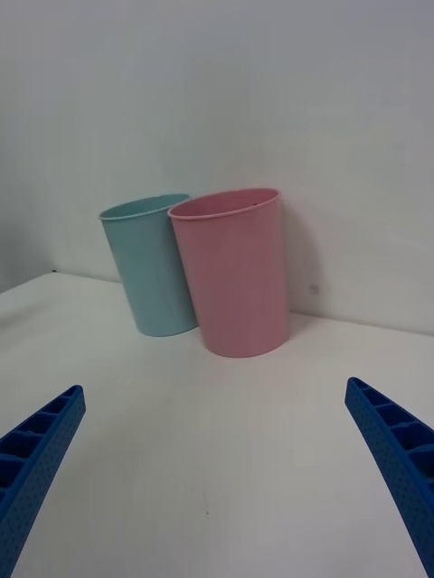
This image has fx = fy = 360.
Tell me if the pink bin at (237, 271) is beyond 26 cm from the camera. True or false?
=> True.
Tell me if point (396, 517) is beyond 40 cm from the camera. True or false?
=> False.
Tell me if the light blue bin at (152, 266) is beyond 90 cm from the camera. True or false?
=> False.
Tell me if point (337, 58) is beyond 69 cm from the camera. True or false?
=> False.
